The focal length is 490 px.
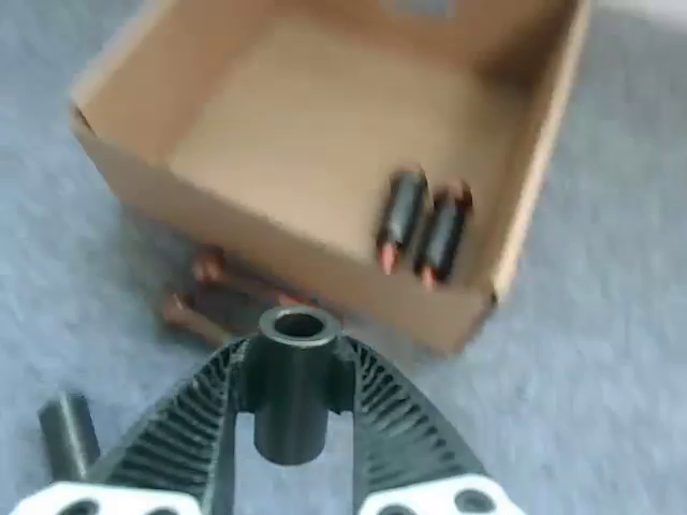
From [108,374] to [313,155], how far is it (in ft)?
0.530

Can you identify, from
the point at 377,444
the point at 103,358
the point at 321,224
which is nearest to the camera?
the point at 377,444

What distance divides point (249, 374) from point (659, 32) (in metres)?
0.373

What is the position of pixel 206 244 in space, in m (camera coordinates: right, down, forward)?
(-0.071, -0.004, 0.262)

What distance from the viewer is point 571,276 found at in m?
0.256

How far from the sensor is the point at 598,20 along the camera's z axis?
33.9 cm

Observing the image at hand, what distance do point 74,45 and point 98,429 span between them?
0.243 meters

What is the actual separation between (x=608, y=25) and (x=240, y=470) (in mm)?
362

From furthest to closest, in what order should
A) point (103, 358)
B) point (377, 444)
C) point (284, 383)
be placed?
point (103, 358) → point (284, 383) → point (377, 444)

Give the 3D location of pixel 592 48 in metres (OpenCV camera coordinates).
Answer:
(0.172, -0.138, 0.330)

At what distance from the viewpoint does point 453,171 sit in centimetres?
29.0

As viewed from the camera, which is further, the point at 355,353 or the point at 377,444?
the point at 355,353

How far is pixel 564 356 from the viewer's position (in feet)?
0.777

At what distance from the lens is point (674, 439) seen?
0.718 feet

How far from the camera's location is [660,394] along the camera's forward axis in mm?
229

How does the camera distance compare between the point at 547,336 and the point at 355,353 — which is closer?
the point at 355,353

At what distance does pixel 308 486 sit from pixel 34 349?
0.472ft

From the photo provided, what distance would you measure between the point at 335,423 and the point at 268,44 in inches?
10.05

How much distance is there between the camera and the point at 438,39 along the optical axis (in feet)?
1.037

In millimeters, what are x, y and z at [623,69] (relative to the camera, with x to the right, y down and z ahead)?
(189, -121, 323)

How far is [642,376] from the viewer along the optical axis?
23.3 cm

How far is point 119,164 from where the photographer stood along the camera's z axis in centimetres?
22.5

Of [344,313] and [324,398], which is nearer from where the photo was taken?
[324,398]
